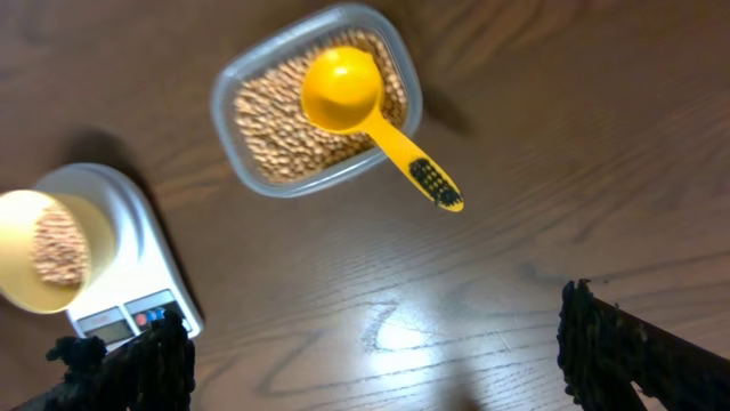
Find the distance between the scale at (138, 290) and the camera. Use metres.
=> 0.400
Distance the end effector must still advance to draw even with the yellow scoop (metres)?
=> 0.234
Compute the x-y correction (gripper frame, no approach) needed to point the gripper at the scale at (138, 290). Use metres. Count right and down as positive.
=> [-0.244, 0.181]
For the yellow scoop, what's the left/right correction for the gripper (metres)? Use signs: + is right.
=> -0.015
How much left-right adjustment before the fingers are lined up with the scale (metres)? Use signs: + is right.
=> -0.244
